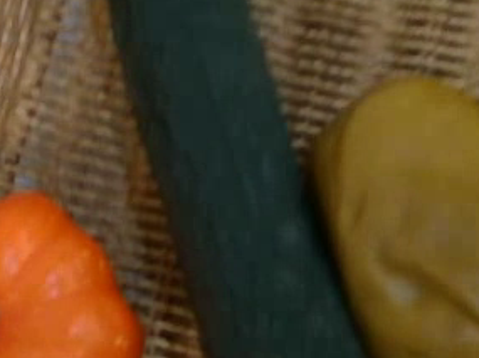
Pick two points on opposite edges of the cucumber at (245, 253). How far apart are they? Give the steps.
True size ≈ 3.2 cm
Edge pixels: (186, 271), (313, 233)
Size in pixels = sqrt((313 - 186)^2 + (271 - 233)^2) = 133 px
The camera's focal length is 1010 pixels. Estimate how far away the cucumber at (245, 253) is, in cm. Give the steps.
Distance = focal length * true size / size in pixels = 1010 * 3.2 / 133 = 24.3 cm
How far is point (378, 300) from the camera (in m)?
0.229
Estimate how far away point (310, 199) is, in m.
0.246
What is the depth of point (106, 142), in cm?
31.1
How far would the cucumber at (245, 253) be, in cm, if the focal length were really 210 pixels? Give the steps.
Distance = focal length * true size / size in pixels = 210 * 3.2 / 133 = 5.1 cm
